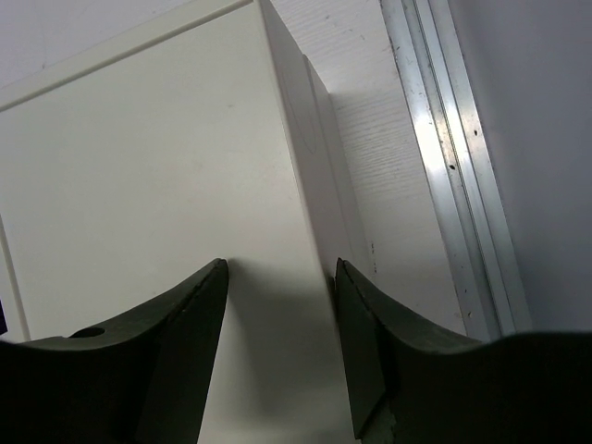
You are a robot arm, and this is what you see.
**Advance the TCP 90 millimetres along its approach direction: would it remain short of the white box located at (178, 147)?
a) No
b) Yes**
a) No

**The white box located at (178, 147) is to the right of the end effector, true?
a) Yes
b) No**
b) No

